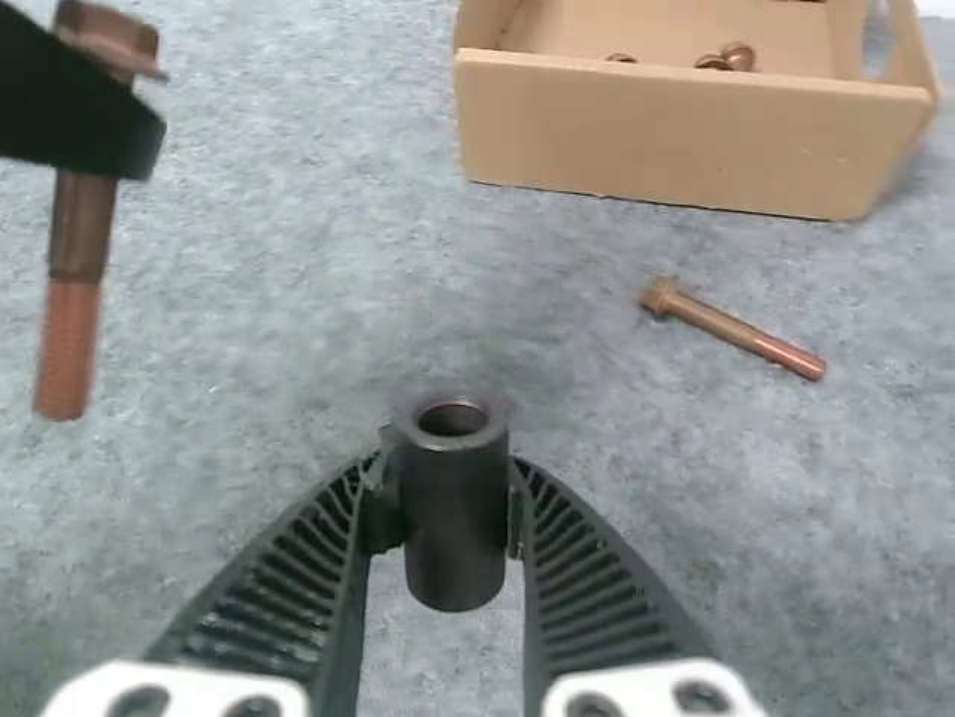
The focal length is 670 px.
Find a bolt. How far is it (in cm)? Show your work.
Location: (661, 298)
Endpoints: (651, 288), (818, 380)
Apparent size = √((818 − 651)² + (380 − 288)²) = 191 px
True size ≈ 7.4 cm
Distance from the camera = focal length × true size / apparent size = 670 × 7.4 / 191 = 26.0 cm
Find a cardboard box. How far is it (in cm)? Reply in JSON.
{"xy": [803, 135], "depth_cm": 27.6}
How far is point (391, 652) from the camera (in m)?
0.218
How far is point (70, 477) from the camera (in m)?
0.253
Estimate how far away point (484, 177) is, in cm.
32.8
